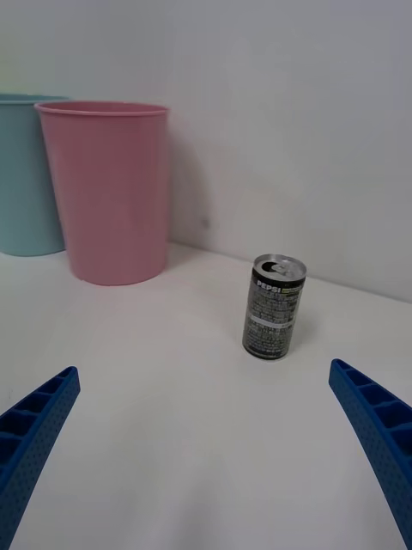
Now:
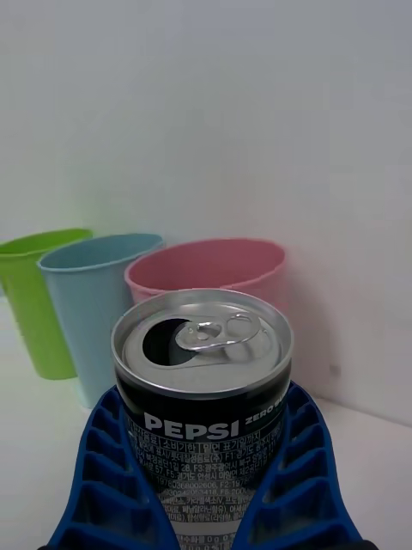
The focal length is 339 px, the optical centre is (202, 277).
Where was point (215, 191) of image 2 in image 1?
[119, 59]
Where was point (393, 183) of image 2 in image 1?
[251, 64]
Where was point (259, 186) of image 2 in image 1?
[156, 58]
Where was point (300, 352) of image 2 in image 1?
[181, 209]
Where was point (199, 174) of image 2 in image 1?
[106, 40]
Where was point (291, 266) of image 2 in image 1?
[177, 133]
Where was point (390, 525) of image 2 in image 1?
[221, 300]
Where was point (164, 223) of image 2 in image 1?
[72, 88]
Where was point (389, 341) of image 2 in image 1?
[242, 195]
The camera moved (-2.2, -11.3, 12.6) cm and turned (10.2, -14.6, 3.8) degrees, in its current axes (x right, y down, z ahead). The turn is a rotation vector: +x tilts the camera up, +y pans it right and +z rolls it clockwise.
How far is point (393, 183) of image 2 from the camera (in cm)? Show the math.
In image 1: (251, 64)
Lens distortion: small
Without the rotation = (251, 64) rotated by (-10.2, 14.6, -3.8) degrees = (323, 125)
Shift in x = 323 - 393 = -70 px
Pixels from centre = 323 - 202 = 121 px
Depth = (focal length * move right - pixels from centre * move ahead) / shift = (339 * (-2.2) - 121 * 12.6) / (-70) = (-745.8 - 1524.6) / (-70) = -2270.4 / (-70) = 32.4 cm
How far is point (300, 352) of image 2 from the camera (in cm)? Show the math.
In image 1: (181, 209)
Lens distortion: small
Without the rotation = (181, 209) rotated by (-10.2, 14.6, -3.8) degrees = (265, 269)
Shift in y = 269 - 352 = -83 px
Pixels from centre = 269 - 277 = -8 px
Depth = (focal length * move down - pixels from centre * move ahead) / shift = (339 * (-11.3) - (-8) * 12.6) / (-83) = (-3830.7 - (-100.8)) / (-83) = -3729.9 / (-83) = 44.9 cm
